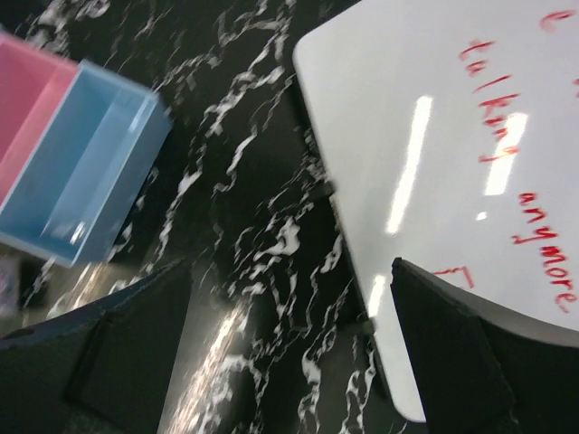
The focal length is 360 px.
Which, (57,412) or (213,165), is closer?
(57,412)

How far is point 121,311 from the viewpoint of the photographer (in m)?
0.09

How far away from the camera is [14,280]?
1.167 feet

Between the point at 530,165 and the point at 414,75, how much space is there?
125 mm

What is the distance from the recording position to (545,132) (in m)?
0.27

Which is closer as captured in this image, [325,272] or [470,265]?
[470,265]

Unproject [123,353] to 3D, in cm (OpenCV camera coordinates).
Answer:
(-4.4, 3.5, 9.1)

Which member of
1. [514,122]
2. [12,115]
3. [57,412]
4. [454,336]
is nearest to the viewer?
[57,412]

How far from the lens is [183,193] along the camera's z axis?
1.238 ft

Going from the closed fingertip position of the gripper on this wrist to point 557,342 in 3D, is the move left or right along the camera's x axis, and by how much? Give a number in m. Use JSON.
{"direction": "right", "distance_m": 0.048}

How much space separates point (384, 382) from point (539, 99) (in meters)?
0.30

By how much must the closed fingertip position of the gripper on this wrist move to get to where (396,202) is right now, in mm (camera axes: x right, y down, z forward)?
(100, -36, 188)

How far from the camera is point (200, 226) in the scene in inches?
14.77

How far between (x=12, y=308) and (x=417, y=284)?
1.331ft

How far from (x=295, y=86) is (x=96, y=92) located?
205 millimetres

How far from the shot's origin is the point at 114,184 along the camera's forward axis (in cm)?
31.8

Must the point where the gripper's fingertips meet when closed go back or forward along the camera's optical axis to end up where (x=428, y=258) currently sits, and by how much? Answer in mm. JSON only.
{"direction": "forward", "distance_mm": 175}

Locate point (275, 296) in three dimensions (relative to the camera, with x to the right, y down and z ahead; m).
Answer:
(-0.019, 0.079, 0.374)

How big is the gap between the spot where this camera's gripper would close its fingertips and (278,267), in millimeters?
230

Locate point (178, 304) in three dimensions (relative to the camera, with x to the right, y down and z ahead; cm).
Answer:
(-4.3, 3.2, 13.4)

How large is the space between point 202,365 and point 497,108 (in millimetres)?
363

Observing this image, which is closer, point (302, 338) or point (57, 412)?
point (57, 412)

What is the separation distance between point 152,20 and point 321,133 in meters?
0.23

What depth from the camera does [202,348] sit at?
363mm

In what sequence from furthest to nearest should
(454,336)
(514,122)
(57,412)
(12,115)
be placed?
1. (12,115)
2. (514,122)
3. (454,336)
4. (57,412)

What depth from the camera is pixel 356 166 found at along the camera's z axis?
355 mm

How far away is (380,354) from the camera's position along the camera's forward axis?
349 mm
